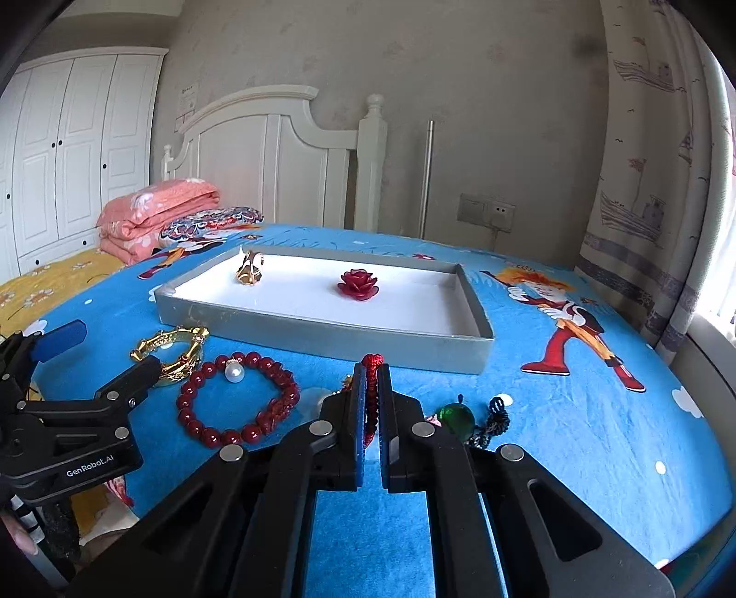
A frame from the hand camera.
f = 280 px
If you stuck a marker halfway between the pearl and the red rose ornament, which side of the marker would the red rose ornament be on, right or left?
Right

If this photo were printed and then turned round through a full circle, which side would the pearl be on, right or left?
Left

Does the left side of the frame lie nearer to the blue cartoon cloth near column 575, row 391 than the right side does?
No

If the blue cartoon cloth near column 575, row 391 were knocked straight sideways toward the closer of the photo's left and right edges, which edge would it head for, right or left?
Right

